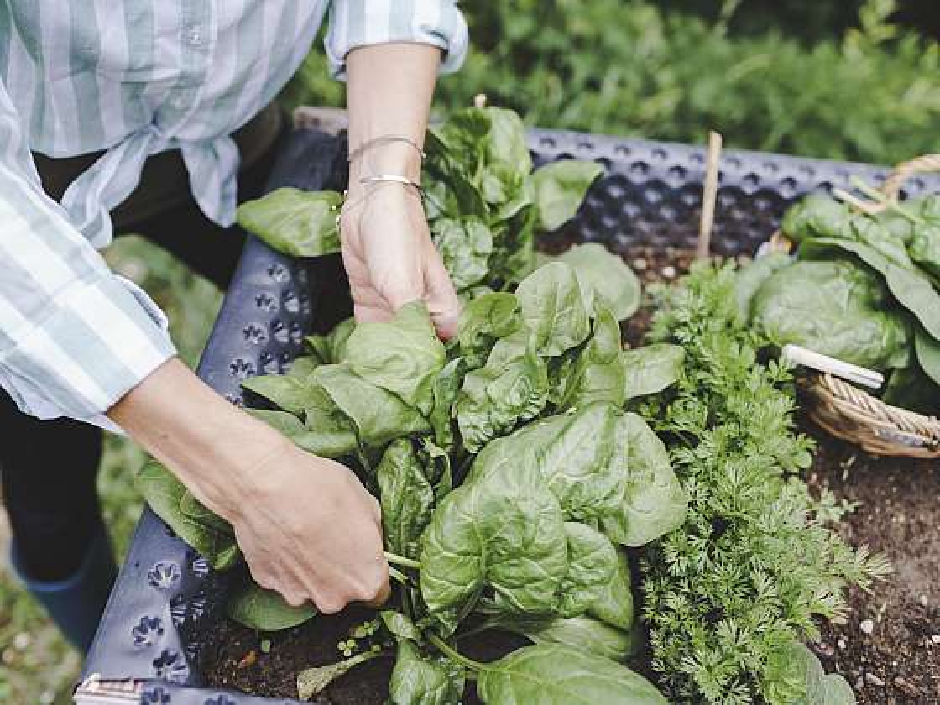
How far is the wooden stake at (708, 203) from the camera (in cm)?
136.8
